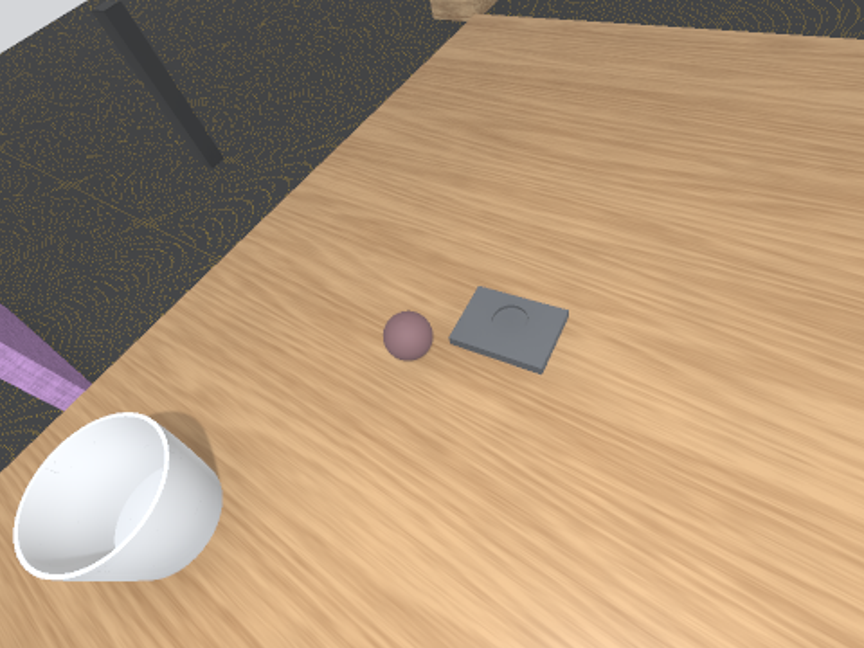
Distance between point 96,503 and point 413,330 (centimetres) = 26.5 centimetres
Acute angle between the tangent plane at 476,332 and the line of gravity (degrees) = 90 deg
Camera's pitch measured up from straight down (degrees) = 38 deg
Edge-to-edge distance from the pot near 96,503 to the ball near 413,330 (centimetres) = 15.8 centimetres
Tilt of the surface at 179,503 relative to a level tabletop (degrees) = 84 deg
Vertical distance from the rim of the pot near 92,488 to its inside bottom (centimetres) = 7.0 centimetres
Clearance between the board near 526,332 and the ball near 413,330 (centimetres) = 1.2 centimetres
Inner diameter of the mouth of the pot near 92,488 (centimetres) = 9.8 centimetres
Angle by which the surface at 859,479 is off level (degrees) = 0 deg
